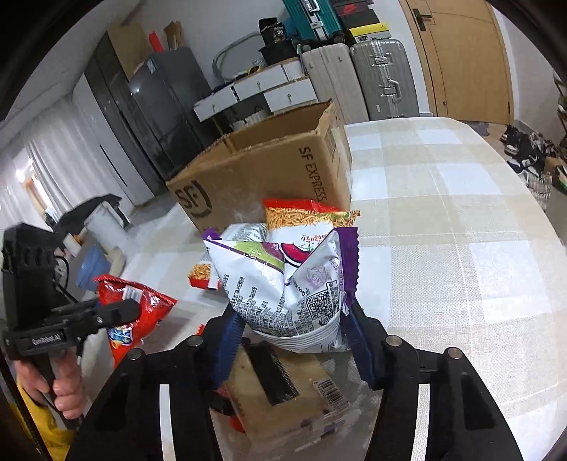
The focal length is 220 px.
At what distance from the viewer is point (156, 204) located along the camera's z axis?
9.283 ft

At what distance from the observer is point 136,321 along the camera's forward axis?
0.15m

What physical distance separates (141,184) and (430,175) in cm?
368.1

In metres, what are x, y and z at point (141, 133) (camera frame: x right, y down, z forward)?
(-1.955, -1.437, 1.999)

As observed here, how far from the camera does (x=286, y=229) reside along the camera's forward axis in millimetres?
178

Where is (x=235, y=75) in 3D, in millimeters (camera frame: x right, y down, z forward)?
(-555, -1623, 1548)

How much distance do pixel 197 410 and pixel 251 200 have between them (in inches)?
8.24

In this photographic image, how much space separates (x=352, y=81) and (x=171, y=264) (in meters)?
1.63

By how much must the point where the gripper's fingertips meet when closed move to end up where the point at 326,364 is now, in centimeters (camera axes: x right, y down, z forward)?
(2.3, 5.2, 1.4)

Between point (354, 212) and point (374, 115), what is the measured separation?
159.4cm

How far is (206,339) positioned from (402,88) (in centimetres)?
172.2

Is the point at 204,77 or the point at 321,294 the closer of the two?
the point at 321,294

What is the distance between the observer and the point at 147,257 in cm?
39.4

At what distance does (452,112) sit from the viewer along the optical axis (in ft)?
4.54

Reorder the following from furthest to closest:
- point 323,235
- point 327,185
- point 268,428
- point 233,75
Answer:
point 233,75
point 327,185
point 323,235
point 268,428

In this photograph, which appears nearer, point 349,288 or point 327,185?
point 349,288

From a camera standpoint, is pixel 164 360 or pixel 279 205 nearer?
pixel 164 360

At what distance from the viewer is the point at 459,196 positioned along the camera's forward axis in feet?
0.67

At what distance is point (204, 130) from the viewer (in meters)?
1.91

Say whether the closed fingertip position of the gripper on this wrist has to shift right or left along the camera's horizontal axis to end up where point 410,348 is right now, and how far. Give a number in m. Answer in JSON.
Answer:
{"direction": "right", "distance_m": 0.044}

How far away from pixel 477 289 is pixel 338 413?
0.473 feet

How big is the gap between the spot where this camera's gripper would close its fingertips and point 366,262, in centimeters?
9.7

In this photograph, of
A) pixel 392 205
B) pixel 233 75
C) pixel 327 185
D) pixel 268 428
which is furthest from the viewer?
pixel 233 75

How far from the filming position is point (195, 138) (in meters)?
1.90

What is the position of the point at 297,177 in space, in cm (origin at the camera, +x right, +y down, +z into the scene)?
(0.3, -6.2, 19.2)

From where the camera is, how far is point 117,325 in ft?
0.45

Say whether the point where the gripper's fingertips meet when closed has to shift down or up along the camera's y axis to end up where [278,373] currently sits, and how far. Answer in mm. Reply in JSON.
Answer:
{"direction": "down", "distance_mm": 43}
